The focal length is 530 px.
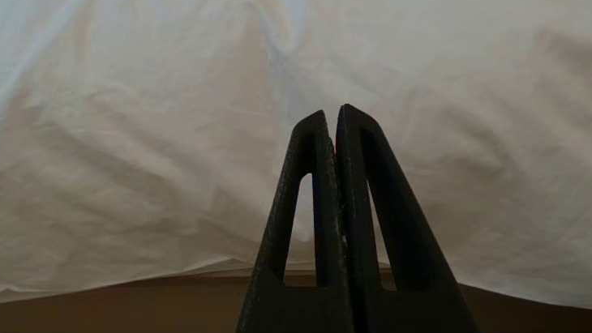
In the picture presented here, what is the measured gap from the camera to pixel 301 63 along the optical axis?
40.0 cm

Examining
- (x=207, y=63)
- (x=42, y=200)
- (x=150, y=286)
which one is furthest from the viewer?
(x=150, y=286)

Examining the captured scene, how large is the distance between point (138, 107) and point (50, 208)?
0.12 metres

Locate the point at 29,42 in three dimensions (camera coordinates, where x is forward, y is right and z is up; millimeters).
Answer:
(426, -218, 101)

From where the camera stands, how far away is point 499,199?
1.331 feet

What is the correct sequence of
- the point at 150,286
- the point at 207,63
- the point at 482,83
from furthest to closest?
1. the point at 150,286
2. the point at 207,63
3. the point at 482,83

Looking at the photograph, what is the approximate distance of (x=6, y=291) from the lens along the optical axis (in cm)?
54.0

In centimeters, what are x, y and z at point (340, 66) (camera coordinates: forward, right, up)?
(39.4, 3.2, 7.5)

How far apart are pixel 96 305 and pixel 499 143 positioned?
0.64 metres

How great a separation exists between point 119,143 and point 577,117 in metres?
0.34

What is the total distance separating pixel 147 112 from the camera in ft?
1.36

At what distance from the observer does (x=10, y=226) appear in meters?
0.47

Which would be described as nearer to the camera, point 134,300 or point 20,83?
point 20,83

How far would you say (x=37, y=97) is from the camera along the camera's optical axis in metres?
0.42

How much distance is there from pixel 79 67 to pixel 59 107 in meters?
0.04

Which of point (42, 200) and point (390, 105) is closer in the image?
point (390, 105)

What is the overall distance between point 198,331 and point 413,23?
62.9 cm

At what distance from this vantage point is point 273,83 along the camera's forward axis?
41.1cm

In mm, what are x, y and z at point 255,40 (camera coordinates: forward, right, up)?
(411, -32, 98)

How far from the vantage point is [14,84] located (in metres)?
0.42

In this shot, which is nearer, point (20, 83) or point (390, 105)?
point (390, 105)

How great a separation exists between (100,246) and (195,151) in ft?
0.49

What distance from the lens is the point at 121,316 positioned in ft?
2.68
